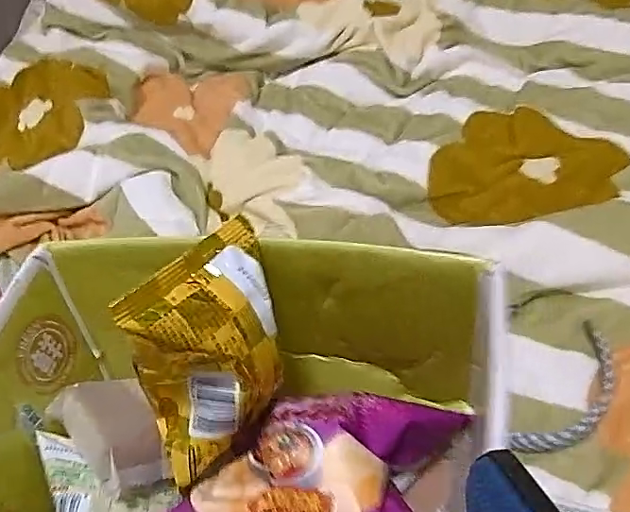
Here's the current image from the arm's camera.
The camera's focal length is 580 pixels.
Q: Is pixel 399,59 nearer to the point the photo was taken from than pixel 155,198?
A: No.
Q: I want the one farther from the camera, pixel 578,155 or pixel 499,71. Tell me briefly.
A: Pixel 499,71, it's more distant.
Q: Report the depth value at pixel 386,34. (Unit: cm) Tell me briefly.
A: Depth: 87.6cm.
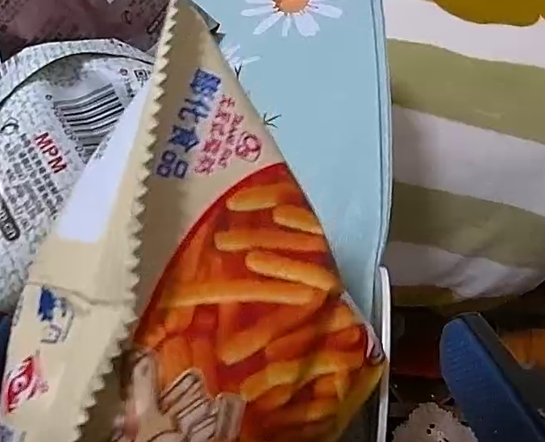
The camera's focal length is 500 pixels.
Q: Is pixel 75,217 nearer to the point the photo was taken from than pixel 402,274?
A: Yes.
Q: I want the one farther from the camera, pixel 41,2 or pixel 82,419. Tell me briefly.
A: Pixel 41,2, it's more distant.
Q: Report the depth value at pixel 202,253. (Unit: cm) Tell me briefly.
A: Depth: 8.1cm.
